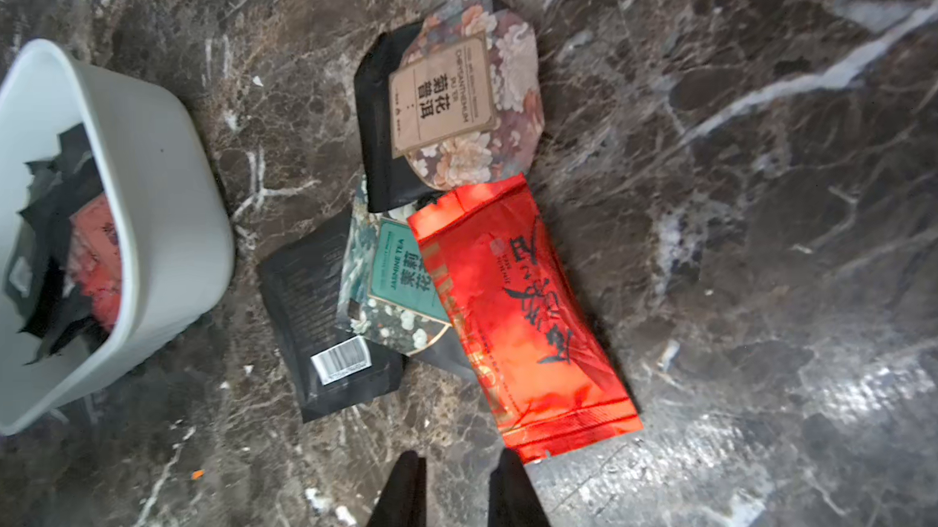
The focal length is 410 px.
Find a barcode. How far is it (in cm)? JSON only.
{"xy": [343, 359], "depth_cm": 21.7}
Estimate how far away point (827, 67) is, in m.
0.124
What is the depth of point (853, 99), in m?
0.122
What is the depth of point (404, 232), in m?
0.191
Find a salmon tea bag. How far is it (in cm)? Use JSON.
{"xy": [556, 394], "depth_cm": 15.9}
